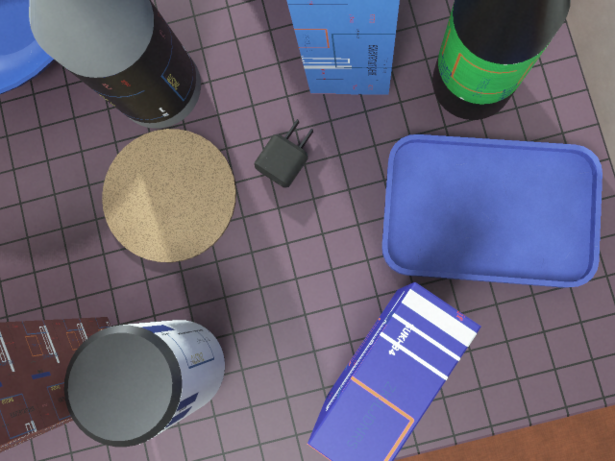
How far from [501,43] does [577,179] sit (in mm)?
166

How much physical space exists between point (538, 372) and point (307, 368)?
16.4 cm

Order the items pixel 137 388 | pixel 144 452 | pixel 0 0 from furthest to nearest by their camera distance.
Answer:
pixel 0 0
pixel 144 452
pixel 137 388

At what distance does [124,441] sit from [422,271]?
22.4 centimetres

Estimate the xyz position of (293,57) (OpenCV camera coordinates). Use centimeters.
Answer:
(-1.0, -13.2, 50.5)

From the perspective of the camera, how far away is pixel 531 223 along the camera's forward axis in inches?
18.62

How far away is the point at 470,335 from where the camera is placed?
30.6cm

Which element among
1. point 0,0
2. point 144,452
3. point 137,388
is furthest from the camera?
point 0,0

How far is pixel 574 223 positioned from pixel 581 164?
43 millimetres

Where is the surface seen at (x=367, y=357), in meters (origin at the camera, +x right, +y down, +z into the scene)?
(0.028, 0.059, 0.309)

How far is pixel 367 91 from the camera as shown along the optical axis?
1.606 ft

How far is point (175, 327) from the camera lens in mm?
421

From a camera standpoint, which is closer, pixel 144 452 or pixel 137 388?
pixel 137 388

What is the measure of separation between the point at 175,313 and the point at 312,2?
9.89 inches

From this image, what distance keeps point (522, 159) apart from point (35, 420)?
35.7 centimetres

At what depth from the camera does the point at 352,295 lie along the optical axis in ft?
1.580

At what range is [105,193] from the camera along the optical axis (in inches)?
19.74

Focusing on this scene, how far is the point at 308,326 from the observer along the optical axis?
1.580 feet

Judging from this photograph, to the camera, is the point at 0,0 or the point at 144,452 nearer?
the point at 144,452

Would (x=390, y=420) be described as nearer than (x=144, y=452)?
Yes

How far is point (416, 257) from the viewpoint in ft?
1.566

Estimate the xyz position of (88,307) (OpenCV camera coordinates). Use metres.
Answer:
(-0.162, 0.057, 0.497)

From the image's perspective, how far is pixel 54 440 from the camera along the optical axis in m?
0.488
